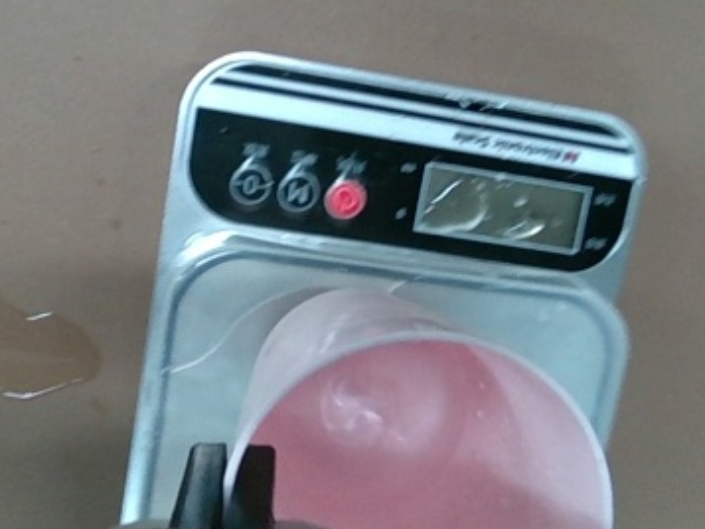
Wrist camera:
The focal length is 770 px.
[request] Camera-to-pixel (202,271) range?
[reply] 22.4 cm
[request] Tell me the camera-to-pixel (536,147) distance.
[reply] 23.9 cm
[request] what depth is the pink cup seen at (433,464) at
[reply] 22.8 cm
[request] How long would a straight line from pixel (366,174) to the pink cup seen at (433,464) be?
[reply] 8.7 cm
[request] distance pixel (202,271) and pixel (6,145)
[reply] 7.5 cm
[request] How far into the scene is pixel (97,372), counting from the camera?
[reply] 25.4 cm
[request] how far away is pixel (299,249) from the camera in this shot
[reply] 23.0 cm
